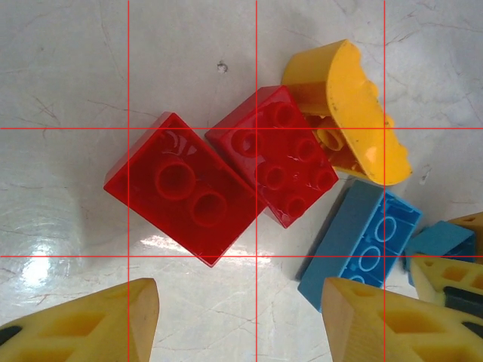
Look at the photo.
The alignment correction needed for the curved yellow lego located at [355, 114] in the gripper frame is 4.1 centimetres right and 4.8 centimetres up.
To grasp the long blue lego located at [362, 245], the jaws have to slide right.
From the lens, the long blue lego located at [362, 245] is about 13.9 centimetres away.
